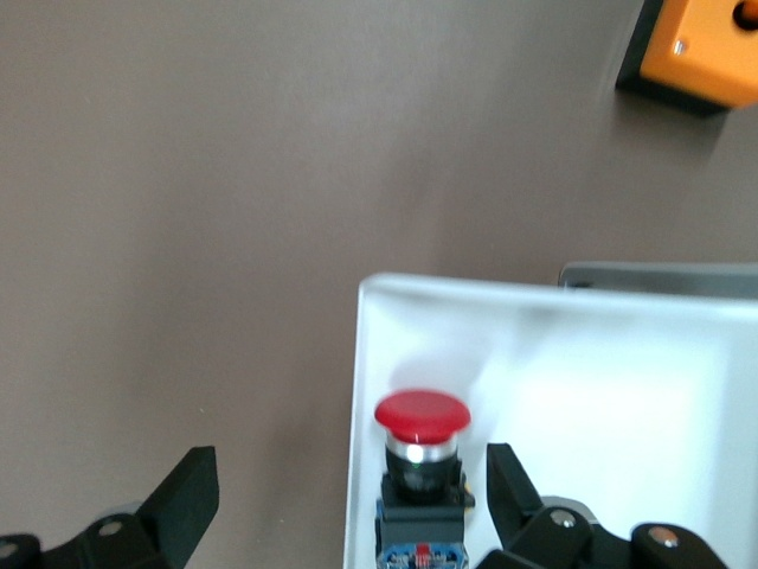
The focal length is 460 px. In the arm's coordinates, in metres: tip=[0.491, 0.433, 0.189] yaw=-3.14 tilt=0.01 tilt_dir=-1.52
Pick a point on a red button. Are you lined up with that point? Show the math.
Red button: at (419, 415)
Spot straight below the gripper: (356, 409)
Gap right in the image ~ 0.025 m
Gap up in the image ~ 0.008 m
Image right, in the arm's axes = (cos(yaw), sin(yaw)) = (cos(-3.14), sin(-3.14)) = (-1.000, -0.002)
Image up, in the arm's axes = (-sin(yaw), cos(yaw)) = (0.002, -1.000)
Move = gap right * image right + gap up * image up = 0.025 * (-1.000, -0.002) + 0.008 * (0.002, -1.000) = (-0.025, -0.008) m
Target = tip + move = (0.491, 0.433) + (-0.025, -0.008) = (0.466, 0.425) m
Length of the move = sqrt((-0.025)**2 + (-0.008)**2) = 0.026 m
Lined up (within 0.02 m)? 0.026 >= 0.02, so no
